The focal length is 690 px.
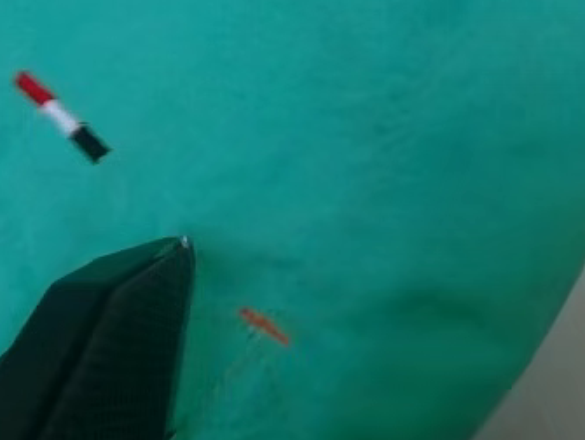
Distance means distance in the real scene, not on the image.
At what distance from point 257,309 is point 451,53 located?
4.6cm

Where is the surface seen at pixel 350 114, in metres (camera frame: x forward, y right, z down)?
(0.100, 0.008, -0.015)

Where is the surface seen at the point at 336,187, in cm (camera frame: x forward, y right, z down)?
(9.9, 0.6, -0.5)

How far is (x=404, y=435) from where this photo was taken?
0.092m

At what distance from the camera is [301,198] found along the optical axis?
0.100 meters

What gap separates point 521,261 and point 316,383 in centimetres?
3.3

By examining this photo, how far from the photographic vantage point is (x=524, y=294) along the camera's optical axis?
0.308 ft

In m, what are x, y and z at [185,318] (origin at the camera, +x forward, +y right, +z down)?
(0.096, -0.014, 0.013)

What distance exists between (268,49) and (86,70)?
31 mm

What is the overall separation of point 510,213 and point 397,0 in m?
0.036

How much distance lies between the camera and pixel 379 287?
9.4 cm

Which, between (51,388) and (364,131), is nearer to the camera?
(51,388)

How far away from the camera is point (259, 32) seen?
0.355 feet

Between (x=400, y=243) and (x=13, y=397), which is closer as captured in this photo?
(x=13, y=397)

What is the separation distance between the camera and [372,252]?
0.312ft

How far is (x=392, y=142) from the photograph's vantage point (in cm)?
9.8

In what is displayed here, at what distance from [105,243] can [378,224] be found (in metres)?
0.041

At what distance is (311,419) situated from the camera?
0.304 ft

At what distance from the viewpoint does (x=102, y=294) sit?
7.9cm

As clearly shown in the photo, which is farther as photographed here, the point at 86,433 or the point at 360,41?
the point at 360,41

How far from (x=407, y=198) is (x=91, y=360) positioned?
4.7 cm
